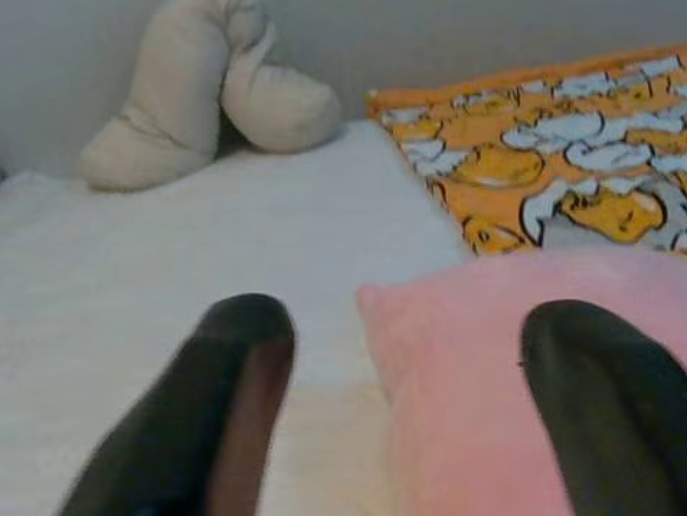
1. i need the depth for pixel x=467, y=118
Approximately 1071mm.
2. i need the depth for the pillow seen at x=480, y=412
Approximately 235mm.
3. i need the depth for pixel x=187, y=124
Approximately 1107mm.
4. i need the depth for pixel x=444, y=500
Approximately 214mm.
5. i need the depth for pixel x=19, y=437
Approximately 505mm.
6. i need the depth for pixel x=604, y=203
Approximately 661mm.
